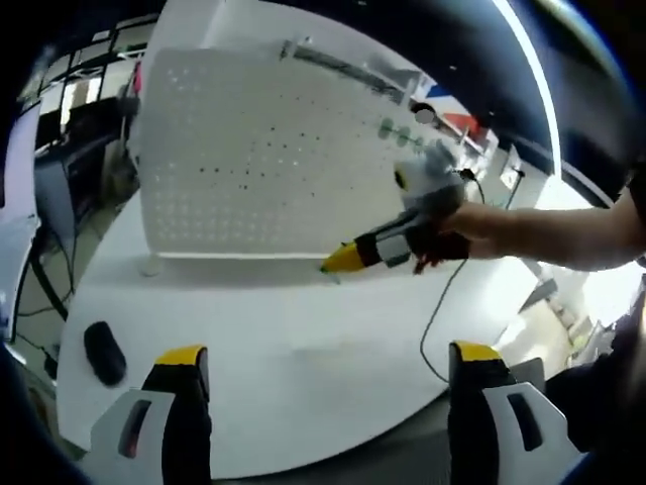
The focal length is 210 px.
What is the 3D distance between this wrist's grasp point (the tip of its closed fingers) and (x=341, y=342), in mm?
231

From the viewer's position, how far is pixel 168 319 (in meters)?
0.249

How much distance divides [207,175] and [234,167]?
4.7cm

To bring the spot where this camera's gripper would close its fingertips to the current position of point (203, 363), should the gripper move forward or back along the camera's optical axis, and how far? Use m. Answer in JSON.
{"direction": "back", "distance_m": 0.041}

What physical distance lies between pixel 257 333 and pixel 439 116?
368.0 cm

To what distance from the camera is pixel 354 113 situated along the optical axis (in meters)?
0.319

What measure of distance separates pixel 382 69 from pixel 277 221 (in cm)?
327.5

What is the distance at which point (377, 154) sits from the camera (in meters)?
0.387

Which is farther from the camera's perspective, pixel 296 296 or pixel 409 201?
pixel 296 296

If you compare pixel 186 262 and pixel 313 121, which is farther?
pixel 186 262

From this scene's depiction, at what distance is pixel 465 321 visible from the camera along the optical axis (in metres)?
0.453

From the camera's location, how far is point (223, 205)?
1.105 ft

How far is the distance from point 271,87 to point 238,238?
0.905 ft

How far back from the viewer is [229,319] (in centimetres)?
29.6

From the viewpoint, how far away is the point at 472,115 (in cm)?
304.7

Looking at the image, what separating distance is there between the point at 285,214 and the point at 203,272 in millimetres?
191

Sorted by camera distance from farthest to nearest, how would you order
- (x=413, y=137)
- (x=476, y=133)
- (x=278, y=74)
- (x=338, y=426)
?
(x=476, y=133) → (x=413, y=137) → (x=278, y=74) → (x=338, y=426)

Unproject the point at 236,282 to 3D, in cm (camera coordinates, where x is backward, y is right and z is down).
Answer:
(-36.2, -16.2, 6.4)

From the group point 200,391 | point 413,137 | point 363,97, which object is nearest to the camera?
point 200,391

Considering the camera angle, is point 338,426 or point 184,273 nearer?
point 338,426

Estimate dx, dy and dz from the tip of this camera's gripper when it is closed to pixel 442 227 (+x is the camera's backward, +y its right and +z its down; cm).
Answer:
(-7.6, 12.4, -7.0)

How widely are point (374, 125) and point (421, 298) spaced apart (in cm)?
40.6

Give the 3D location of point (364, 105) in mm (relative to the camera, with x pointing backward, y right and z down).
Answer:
(-313, 68, -247)

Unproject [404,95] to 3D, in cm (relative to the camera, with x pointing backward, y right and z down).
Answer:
(-210.3, 99.5, -192.5)

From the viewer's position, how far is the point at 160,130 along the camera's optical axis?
0.698ft

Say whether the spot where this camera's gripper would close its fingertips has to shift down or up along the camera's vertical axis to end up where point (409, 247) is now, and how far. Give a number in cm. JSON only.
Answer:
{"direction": "up", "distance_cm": 5.0}

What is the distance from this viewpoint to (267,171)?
0.332 metres
